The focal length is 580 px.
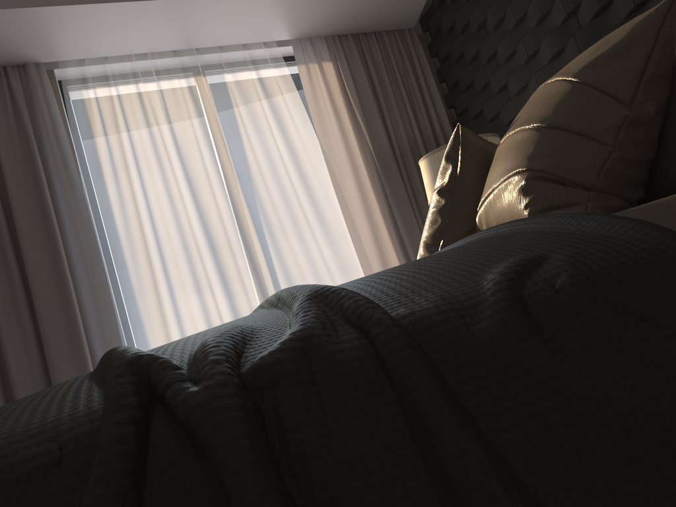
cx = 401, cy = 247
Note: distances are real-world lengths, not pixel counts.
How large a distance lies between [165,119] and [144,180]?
0.45 meters

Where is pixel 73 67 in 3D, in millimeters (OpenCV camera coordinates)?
(-1932, -1064, 3420)

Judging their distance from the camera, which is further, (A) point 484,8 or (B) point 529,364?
(A) point 484,8

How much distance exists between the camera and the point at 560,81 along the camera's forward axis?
1.26m

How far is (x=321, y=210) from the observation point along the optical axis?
12.5 ft

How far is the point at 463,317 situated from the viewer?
1.32 feet

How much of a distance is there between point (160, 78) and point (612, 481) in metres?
3.80

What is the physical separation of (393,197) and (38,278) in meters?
2.14

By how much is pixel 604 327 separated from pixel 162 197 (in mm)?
3470

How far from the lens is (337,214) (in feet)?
12.7

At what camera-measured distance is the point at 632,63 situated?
1.17 metres

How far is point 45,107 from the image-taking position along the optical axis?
3291 mm

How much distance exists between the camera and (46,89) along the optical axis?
334 cm

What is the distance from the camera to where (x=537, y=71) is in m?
3.02

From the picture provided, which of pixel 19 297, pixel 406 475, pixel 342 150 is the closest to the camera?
pixel 406 475

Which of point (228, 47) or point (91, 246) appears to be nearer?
point (91, 246)

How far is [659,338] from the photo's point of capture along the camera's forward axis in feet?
1.28

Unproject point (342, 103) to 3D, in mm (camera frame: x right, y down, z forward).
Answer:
(-402, -984, 3973)

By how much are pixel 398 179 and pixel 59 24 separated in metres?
2.13

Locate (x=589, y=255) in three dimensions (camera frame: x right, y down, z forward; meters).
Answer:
(0.15, 0.01, 0.46)

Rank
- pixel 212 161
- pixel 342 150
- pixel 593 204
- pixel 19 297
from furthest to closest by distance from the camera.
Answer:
pixel 342 150 > pixel 212 161 > pixel 19 297 > pixel 593 204

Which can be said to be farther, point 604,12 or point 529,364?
point 604,12

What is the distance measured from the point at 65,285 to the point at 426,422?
3.26m
